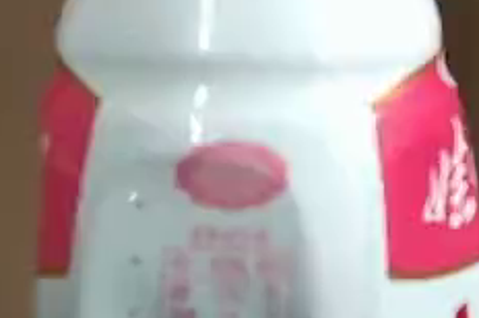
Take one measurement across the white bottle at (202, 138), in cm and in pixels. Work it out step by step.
Real size ~ 4.9 cm
Opposite edges: (46, 138), (465, 138)
Size in the image = 465 - 46 = 419 px
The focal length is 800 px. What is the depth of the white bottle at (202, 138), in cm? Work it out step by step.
Distance = focal length * real size / size in the image = 800 * 4.9 / 419 = 9.4 cm
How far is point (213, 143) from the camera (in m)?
0.084
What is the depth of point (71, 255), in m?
0.086
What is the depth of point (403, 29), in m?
0.092
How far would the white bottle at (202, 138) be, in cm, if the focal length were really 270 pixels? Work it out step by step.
Distance = focal length * real size / size in the image = 270 * 4.9 / 419 = 3.2 cm
